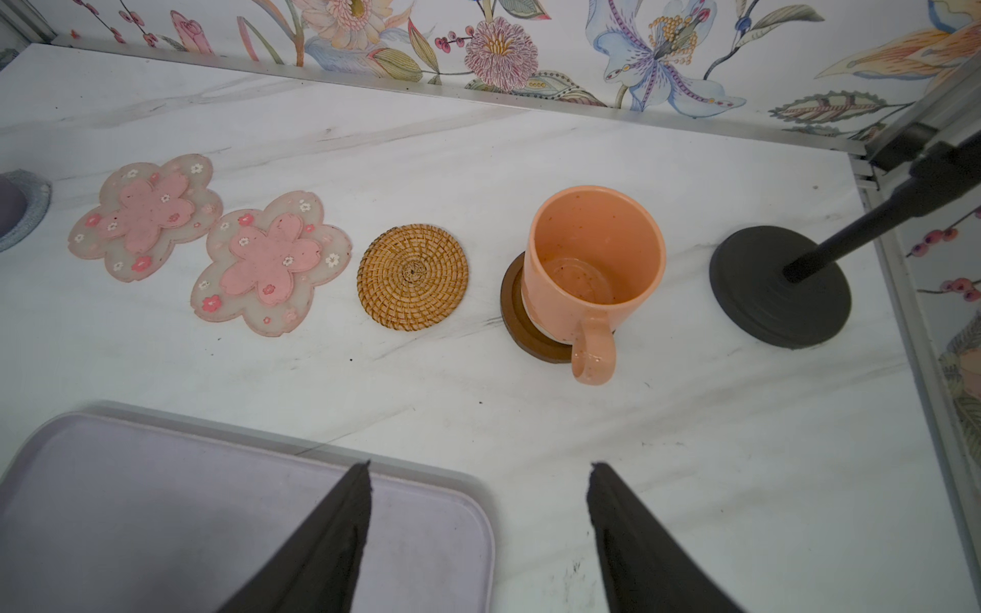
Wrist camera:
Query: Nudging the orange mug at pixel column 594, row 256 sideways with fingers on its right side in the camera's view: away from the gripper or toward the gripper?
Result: toward the gripper
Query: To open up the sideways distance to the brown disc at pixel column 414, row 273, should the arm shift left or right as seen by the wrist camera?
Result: right
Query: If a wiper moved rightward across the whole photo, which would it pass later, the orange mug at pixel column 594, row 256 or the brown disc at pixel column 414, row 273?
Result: the orange mug
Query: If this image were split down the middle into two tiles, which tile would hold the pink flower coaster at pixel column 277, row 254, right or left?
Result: left
